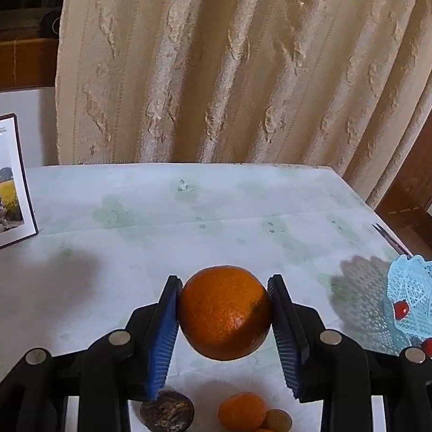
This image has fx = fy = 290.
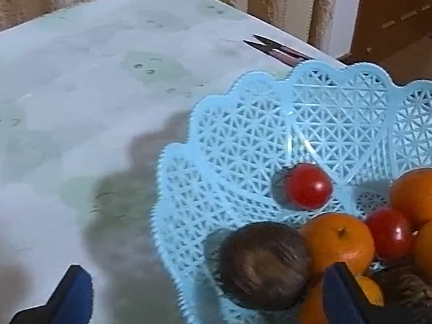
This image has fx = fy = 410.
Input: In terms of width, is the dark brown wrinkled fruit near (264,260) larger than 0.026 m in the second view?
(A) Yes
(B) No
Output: (A) Yes
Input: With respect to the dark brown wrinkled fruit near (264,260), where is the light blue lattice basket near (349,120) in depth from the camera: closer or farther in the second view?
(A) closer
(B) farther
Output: (B) farther
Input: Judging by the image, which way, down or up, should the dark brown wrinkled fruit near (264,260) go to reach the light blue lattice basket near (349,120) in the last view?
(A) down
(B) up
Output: (B) up
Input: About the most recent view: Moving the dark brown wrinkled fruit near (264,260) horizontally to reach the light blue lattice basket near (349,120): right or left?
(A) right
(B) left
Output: (A) right
